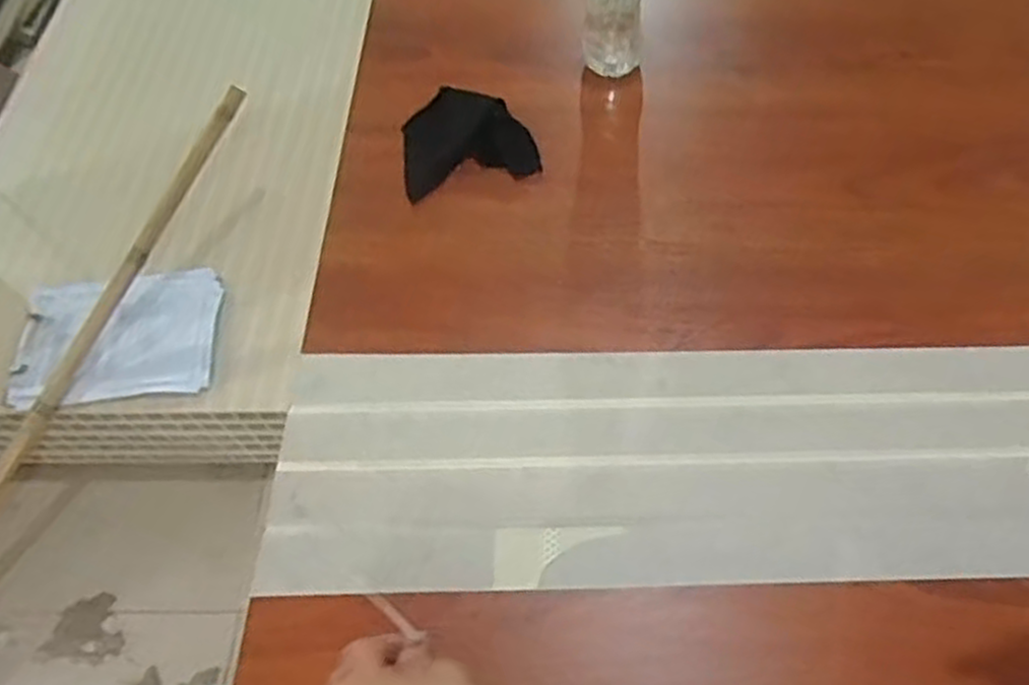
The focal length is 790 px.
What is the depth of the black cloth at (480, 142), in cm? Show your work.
Opposite edges: (402, 154), (540, 154)
True span ≈ 13.2 cm
Apparent span = 540 − 402 = 138 px
Depth = focal length × true span / apparent span = 790 × 13.2 / 138 = 75.6 cm
